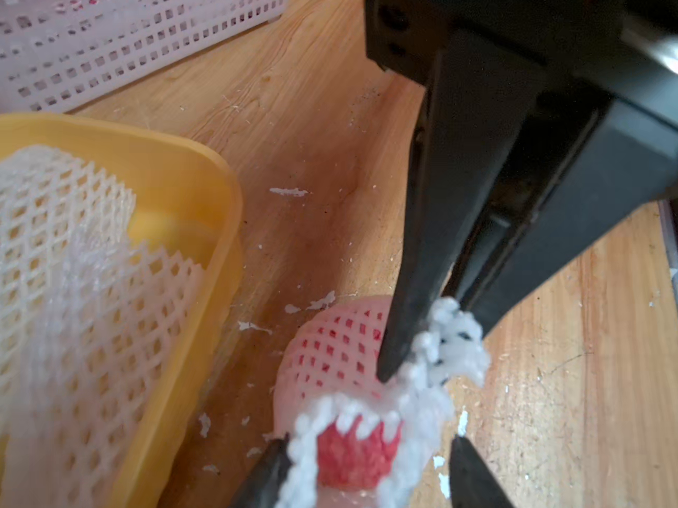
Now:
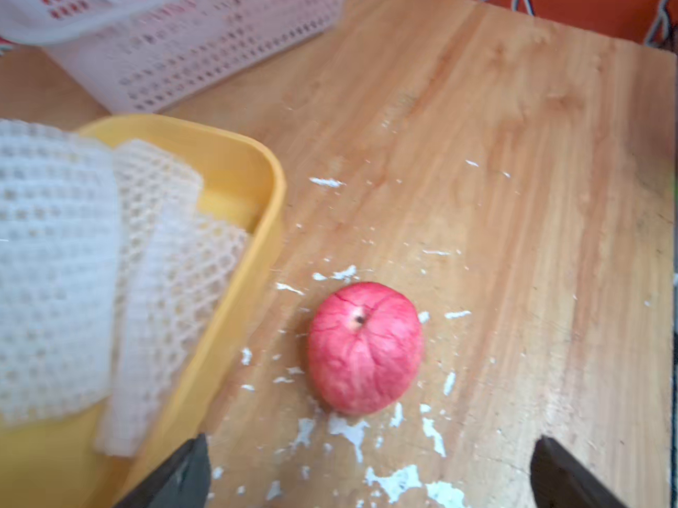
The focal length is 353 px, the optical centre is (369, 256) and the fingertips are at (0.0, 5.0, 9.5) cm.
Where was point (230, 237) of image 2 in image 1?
[174, 273]
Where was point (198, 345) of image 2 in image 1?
[135, 434]
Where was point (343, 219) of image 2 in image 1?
[313, 236]
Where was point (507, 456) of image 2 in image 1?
[540, 507]
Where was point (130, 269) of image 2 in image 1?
[27, 325]
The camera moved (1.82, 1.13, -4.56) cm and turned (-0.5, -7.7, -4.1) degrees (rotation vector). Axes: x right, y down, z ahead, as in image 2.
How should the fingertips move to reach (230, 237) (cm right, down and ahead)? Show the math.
Same point in image 1: (174, 273)
Lens distortion: small, but non-square pixels can throw off triangulation
Estimated depth ≈ 21.3 cm
Right of the camera = (x − centre x) × depth / focal length = (230 − 369) × 21.3 / 353 = -8.4 cm
Down from the camera = (y − centre y) × depth / focal length = (237 − 256) × 21.3 / 353 = -1.1 cm
From the fingertips = (right, down, depth) − fingertips = (-8.4, -1.1, 21.3) − (0.0, 5.0, 9.5) = (-8.4, -6.1, 11.8) cm
Between the fingers? no
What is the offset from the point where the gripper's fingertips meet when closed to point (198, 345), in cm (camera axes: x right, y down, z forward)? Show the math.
Same point in image 1: (135, 434)
Lens distortion: small
Corrected for the turn = (135, 434) rotated by (0.5, 7.7, 4.1) degrees = (188, 403)
Disparity in y = 403 − 345 = 58 px
Pixels from centre = 403 − 256 = 147 px
Depth = (focal length × move down − pixels from centre × move ahead) / disparity = (353 × 1.13 − 147 × (-4.56)) / 58 = (398.89 − (-670.32)) / 58 = 1069.21 / 58 = 18.4 cm
Right of the camera ≈ -9.0 cm
Down from the camera ≈ 4.4 cm
From the fingertips = (right, down, depth) − fingertips = (-9.0, 4.4, 18.4) − (0.0, 5.0, 9.5) = (-9.0, -0.6, 8.9) cm
Between the fingers? no
